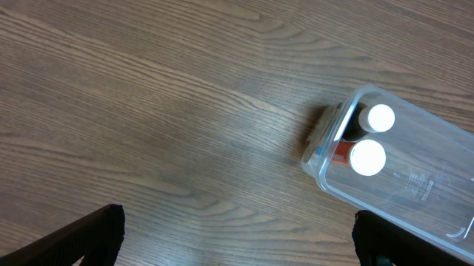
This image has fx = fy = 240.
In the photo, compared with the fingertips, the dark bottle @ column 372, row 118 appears higher.
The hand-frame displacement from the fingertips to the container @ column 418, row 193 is 11.3 in right, 7.0 in down and 8.9 in forward.
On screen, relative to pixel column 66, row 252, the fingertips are higher.
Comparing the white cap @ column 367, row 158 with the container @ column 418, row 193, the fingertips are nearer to the white cap.
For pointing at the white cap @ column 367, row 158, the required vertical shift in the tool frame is down.
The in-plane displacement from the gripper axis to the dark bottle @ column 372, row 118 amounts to 5.7 in right and 1.0 in down.
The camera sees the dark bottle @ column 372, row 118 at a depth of 10.1 in.
